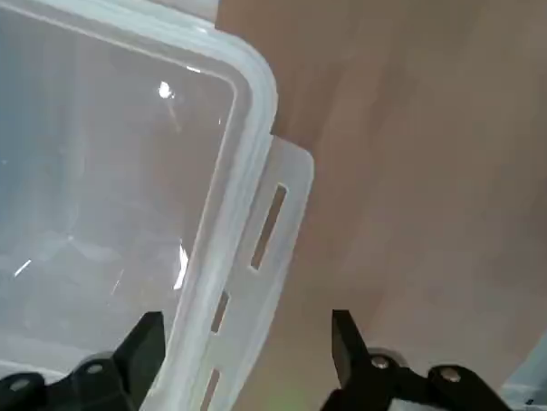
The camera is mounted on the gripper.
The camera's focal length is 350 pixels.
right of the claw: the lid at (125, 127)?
no
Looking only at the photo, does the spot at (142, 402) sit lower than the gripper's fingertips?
yes
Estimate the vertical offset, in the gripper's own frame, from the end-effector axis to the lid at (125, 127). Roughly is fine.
up: 91 mm
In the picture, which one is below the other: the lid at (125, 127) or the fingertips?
the fingertips
